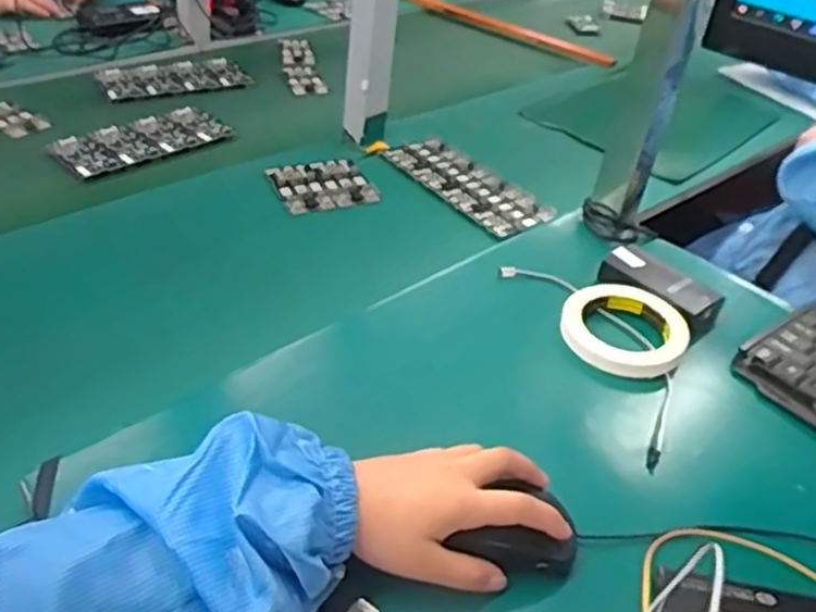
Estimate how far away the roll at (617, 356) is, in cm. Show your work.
Endpoints: (559, 331), (689, 331)
Actual size ≈ 11.7 cm
Size in the image = 689 − 559 = 130 px
Focal length ≈ 760 px
Depth = focal length × actual size / size in the image = 760 × 11.7 / 130 = 68.4 cm
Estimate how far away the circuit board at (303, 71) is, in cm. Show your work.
Endpoints: (288, 39), (310, 94)
Actual size ≈ 9.8 cm
Size in the image = √((310 − 288)² + (94 − 39)²) = 59 px
Depth = focal length × actual size / size in the image = 760 × 9.8 / 59 = 126.2 cm
